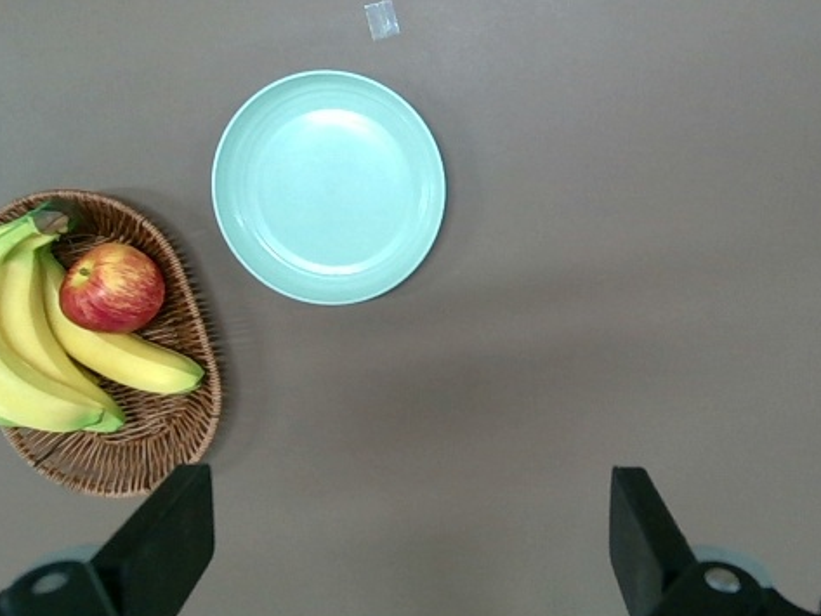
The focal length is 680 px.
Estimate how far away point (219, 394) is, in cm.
58.9
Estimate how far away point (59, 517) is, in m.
0.637
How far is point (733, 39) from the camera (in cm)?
56.4
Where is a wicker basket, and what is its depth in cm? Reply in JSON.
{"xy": [122, 443], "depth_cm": 61.5}
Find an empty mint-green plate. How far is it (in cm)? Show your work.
Location: (330, 186)
Endpoints: (212, 188), (446, 188)
Span in the image = 446 - 212 = 234 px
True span ≈ 19.9 cm
Distance = focal length × true span / span in the image = 680 × 19.9 / 234 = 57.8 cm
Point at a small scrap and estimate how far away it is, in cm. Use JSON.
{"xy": [382, 18], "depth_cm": 56.9}
